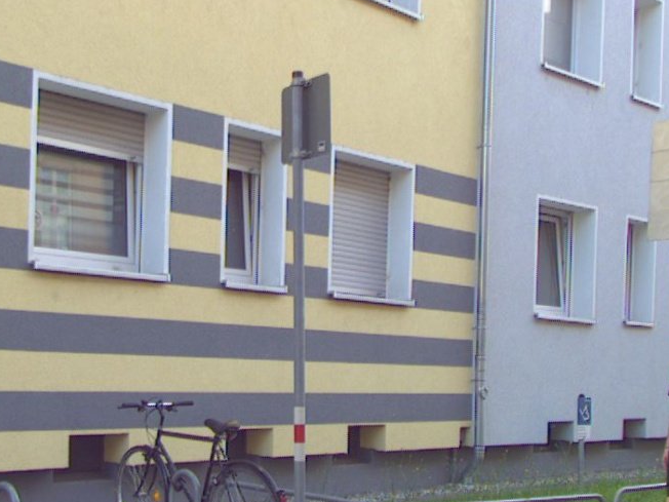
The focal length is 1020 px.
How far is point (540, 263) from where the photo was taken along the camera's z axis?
1211 cm

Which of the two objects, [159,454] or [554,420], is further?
[554,420]

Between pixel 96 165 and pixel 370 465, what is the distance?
13.2 feet

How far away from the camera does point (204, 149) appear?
8418 mm

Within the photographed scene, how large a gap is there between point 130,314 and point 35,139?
1.46m

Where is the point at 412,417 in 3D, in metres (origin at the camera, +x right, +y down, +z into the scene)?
(0.77, 1.62, 10.36)

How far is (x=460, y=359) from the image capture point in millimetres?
10999

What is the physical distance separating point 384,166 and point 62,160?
3.77 meters

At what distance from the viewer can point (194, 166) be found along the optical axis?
8.29m

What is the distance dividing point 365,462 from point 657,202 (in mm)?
3475

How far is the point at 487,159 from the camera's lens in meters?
11.3

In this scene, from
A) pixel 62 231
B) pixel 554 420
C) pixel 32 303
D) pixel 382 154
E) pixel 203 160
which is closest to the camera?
pixel 32 303

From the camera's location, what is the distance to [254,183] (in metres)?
9.32

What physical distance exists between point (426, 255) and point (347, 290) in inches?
53.2

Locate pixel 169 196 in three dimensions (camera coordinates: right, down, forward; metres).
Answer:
(-1.32, -0.42, 8.14)

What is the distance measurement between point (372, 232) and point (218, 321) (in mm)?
2508

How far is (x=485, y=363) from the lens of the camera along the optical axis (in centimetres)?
1101

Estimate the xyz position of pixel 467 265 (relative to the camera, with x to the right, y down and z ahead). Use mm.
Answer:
(1376, 165, 11184)

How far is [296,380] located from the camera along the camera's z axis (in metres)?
9.11

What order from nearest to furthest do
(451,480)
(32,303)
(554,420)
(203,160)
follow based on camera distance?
(32,303), (203,160), (451,480), (554,420)

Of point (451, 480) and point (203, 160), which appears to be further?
point (451, 480)

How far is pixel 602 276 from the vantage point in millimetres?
13069

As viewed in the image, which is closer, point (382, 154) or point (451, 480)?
point (382, 154)
